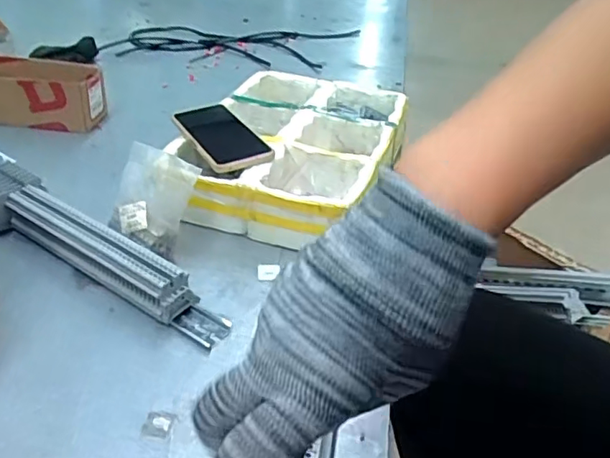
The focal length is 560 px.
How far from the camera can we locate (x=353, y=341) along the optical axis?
0.735ft

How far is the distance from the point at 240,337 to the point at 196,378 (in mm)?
61

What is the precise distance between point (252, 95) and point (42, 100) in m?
0.316

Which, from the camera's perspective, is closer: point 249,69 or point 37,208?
point 37,208

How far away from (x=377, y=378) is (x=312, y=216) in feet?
1.281

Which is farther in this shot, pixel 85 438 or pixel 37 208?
pixel 37 208

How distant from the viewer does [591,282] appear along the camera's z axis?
0.845m

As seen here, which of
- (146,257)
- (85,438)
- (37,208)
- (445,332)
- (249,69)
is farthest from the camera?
(249,69)

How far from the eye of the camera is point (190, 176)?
0.628 m

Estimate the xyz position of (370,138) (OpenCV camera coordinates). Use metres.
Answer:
(0.089, -0.123, 0.768)

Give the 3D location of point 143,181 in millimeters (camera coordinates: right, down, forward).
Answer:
(-181, -53, 627)

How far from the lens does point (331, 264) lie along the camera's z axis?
0.790 feet

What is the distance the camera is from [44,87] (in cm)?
82.3

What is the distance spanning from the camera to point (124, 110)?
3.175ft

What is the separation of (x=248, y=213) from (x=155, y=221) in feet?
0.341

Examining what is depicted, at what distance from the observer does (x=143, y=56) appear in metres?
1.163

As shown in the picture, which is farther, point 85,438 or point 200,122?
point 200,122

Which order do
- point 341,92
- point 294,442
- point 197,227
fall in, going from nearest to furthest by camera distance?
point 294,442, point 197,227, point 341,92

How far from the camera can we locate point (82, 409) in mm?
463

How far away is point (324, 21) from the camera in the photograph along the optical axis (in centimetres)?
139.1

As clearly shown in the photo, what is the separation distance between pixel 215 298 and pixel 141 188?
0.478ft

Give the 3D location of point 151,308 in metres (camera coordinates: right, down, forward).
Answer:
(-0.149, 0.077, 0.542)

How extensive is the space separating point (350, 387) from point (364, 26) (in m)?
1.317
